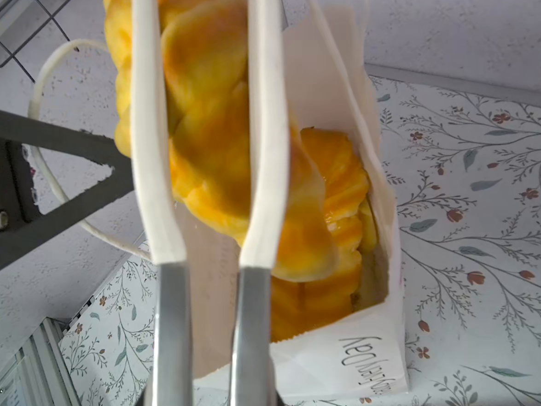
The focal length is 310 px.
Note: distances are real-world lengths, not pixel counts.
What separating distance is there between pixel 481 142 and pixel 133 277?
21.92 inches

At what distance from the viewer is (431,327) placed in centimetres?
36.9

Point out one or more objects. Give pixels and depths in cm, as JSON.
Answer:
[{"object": "paper bag", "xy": [345, 358], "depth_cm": 19.4}]

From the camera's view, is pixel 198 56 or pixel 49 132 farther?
pixel 49 132

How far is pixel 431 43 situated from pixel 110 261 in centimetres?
66.9

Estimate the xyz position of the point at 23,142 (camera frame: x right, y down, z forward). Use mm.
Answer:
(-99, -23, 109)

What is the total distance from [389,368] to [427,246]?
0.223m

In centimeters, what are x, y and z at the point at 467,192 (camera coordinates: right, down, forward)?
(23.6, -1.0, 43.8)

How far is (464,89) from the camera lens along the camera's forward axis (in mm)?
518

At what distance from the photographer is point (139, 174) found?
0.063m

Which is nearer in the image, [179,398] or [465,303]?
[179,398]

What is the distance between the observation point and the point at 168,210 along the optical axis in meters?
0.064

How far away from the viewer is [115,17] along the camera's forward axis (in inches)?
4.35

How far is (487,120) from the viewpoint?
1.576 feet

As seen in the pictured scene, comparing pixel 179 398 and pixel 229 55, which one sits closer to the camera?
pixel 179 398

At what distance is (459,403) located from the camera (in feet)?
1.086

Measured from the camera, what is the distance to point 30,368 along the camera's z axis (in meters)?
0.487

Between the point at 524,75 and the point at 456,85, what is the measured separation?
2.76 inches
